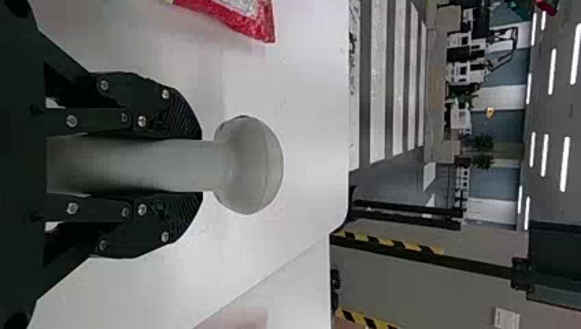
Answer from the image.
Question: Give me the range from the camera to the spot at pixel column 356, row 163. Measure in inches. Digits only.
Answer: 109.8

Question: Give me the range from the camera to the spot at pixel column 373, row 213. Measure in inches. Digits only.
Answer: 88.1

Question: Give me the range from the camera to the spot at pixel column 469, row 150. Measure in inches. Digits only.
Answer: 532.5

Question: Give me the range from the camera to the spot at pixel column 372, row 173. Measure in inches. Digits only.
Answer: 125.6

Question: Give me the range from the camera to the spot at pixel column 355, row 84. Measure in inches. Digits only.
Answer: 104.9

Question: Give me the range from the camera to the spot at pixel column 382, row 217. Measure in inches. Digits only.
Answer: 86.1

